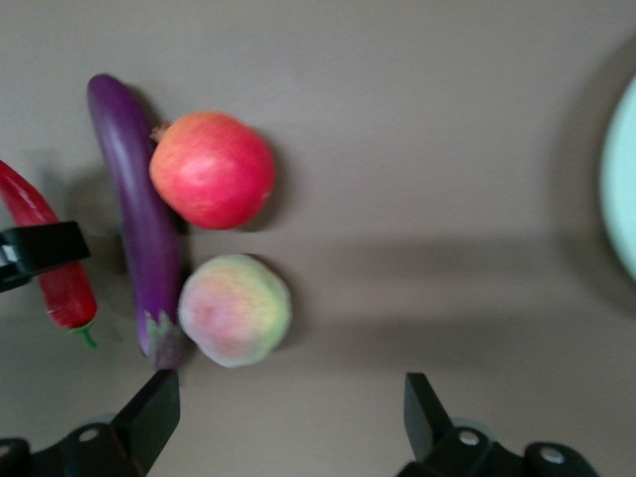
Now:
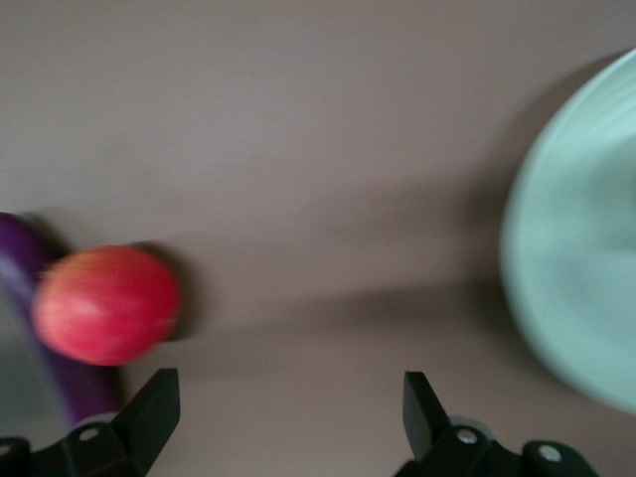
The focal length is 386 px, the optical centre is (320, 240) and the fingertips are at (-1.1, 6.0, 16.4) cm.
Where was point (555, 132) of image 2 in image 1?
out of view
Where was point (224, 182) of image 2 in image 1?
[331, 74]
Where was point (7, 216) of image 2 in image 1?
[114, 79]
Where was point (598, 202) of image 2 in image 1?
out of view
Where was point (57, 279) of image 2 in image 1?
[172, 134]
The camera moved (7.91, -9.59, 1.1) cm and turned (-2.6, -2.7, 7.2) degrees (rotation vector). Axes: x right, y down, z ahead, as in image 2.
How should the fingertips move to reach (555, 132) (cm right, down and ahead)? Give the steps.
Match in image 1: out of view, so can't triangulate
Estimated depth ≈ 20.9 cm
Right of the camera ≈ 12.9 cm
Down from the camera ≈ -5.9 cm
From the fingertips = (right, down, depth) - fingertips = (12.9, -5.9, 20.9) - (-1.1, 6.0, 16.4) = (14.0, -11.9, 4.5) cm
Between the fingers? no
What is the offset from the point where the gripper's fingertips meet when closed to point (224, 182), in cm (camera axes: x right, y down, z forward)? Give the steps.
Match in image 1: (331, 74)
Lens distortion: small
Without the rotation = (331, 74) rotated by (2.6, 2.7, -7.2) degrees = (327, 51)
Disparity in y = 51 - 182 = -131 px
Pixels from centre = 51 - 240 = -189 px
Depth = (focal length * move down - pixels from centre * move ahead) / disparity = (386 * (-9.59) - (-189) * 1.1) / (-131) = (-3701.74 - (-207.9)) / (-131) = -3493.84 / (-131) = 26.7 cm
Right of the camera = (x - centre x) * depth / focal length = (224 - 320) * 26.7 / 386 = -6.6 cm
Down from the camera = (y - centre y) * depth / focal length = (182 - 240) * 26.7 / 386 = -4.0 cm
From the fingertips = (right, down, depth) - fingertips = (-6.6, -4.0, 26.7) - (-1.1, 6.0, 16.4) = (-5.5, -10.0, 10.3) cm
Between the fingers? no
